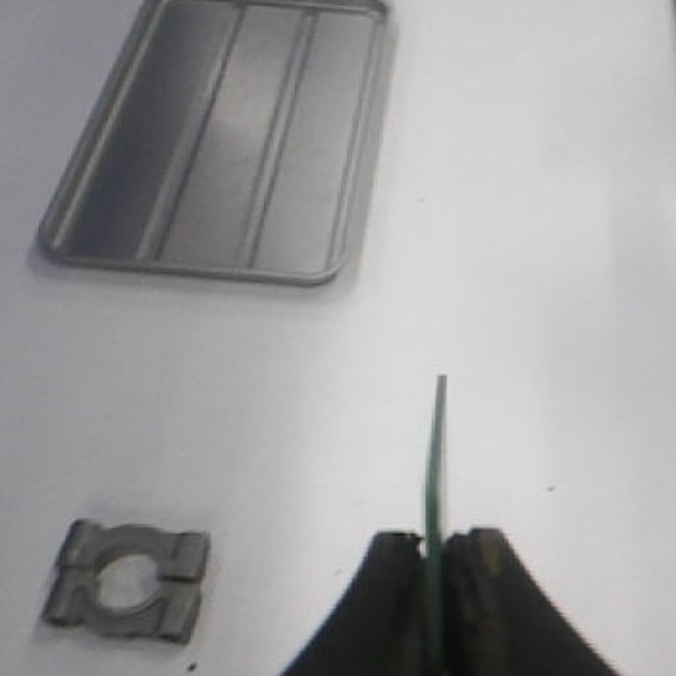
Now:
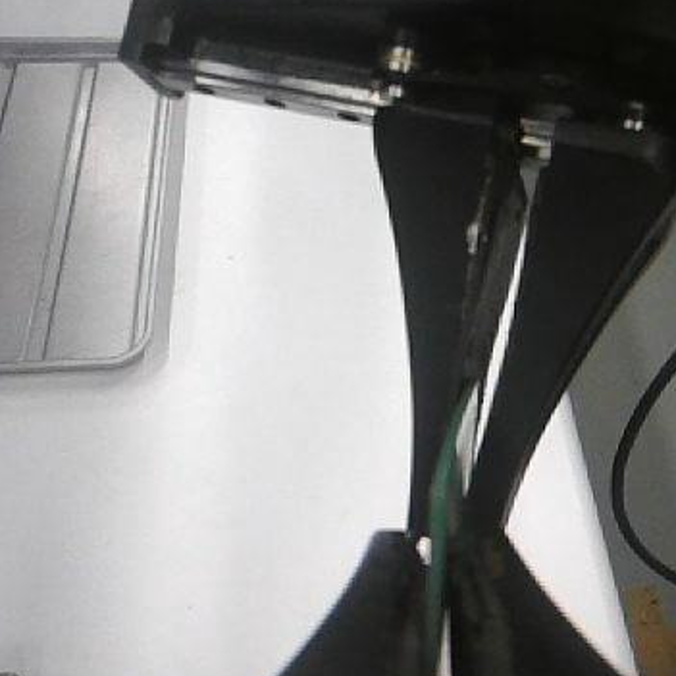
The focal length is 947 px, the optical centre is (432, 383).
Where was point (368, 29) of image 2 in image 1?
moved
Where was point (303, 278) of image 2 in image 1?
[486, 228]
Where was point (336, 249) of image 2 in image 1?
[519, 205]
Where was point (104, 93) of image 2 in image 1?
[321, 40]
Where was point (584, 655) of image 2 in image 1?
on the gripper
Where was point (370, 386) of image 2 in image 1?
[540, 334]
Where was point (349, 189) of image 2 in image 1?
[536, 151]
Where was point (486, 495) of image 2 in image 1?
moved
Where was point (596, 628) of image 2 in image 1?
out of view
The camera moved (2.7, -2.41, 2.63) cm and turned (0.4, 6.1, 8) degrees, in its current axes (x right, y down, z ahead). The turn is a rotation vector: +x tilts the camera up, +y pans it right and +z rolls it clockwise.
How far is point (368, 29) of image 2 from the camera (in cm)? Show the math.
In image 1: it moved, so can't triangulate
Depth by eye ≈ 15.0 cm
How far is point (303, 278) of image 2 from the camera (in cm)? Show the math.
In image 1: (486, 228)
Lens distortion: small
With the camera's turn undone = (486, 228) rotated by (-0.4, -6.1, -8) degrees = (364, 236)
Parallax in x = 364 - 303 = 61 px
Pixels from centre = 364 - 432 = -68 px
Depth = (focal length * move right - pixels from centre * move ahead) / parallax = (947 * 2.7 - (-68) * 2.63) / 61 = (2556.9 - (-178.84)) / 61 = 2735.74 / 61 = 44.8 cm
